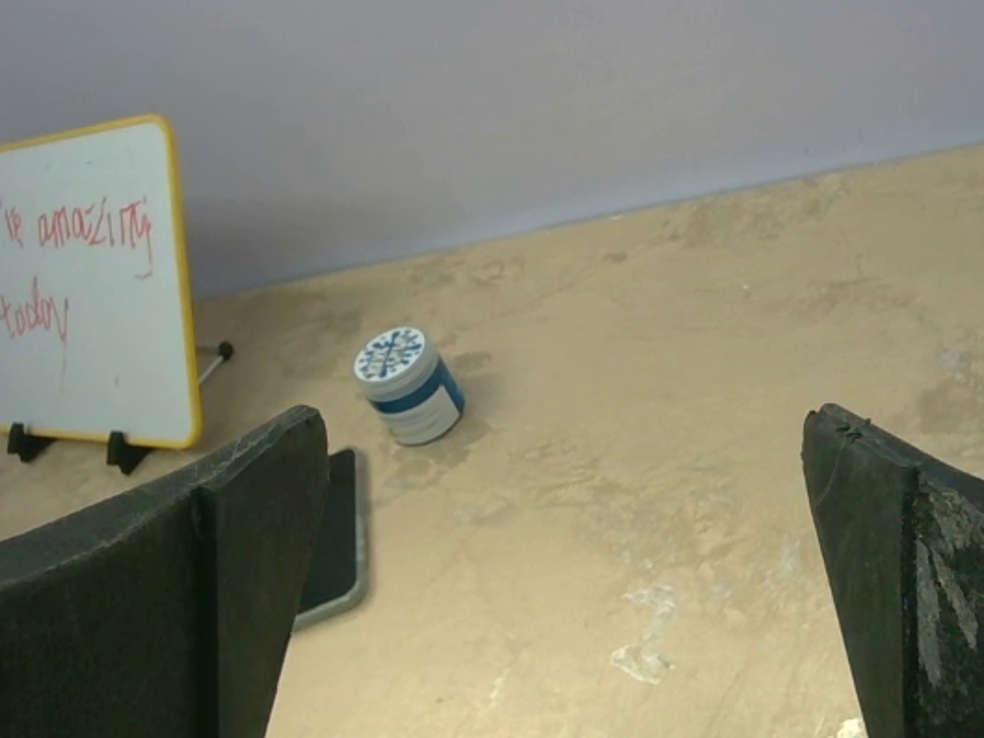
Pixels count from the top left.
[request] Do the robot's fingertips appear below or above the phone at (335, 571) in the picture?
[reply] In the picture, the robot's fingertips are above the phone at (335, 571).
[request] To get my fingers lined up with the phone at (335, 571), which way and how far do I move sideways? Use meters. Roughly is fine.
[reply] Best guess: 0.16 meters to the left.
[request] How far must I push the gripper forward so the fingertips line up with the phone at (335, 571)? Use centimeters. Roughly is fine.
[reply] Approximately 13 centimeters.
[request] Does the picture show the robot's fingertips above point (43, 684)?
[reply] Yes.
